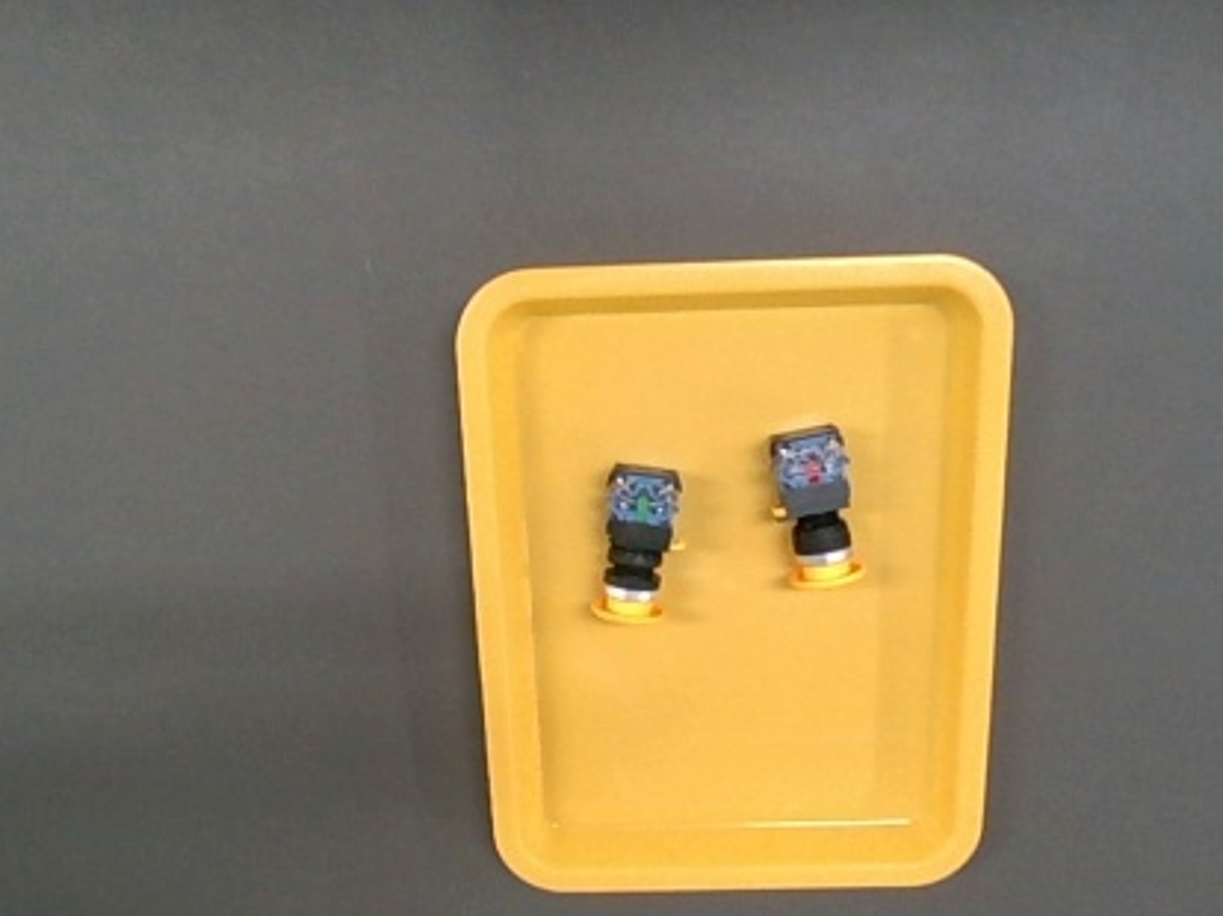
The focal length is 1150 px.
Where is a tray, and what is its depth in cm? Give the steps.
Location: (740, 752)
Edge pixels: (733, 263), (749, 889)
Span in the image = sqrt((749 - 733)^2 + (889 - 263)^2) = 626 px
Actual span ≈ 33.3 cm
Distance = focal length * actual span / span in the image = 1150 * 33.3 / 626 = 61.2 cm
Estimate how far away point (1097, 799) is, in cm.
63.7
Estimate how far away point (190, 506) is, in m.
0.614
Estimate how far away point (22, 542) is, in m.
0.624
